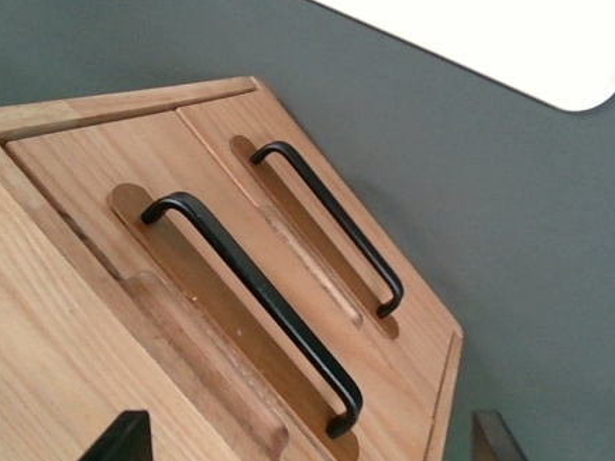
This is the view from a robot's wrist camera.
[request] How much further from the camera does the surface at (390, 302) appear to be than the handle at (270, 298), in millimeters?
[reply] 142 mm farther.
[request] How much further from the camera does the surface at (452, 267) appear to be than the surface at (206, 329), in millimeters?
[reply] 248 mm farther.
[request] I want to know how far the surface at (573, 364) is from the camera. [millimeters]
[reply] About 535 mm from the camera.
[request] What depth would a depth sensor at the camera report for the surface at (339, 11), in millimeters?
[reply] I'd estimate 499 mm.
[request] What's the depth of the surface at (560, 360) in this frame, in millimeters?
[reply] It's about 538 mm away.
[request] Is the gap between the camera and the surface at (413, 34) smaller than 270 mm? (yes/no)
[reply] no
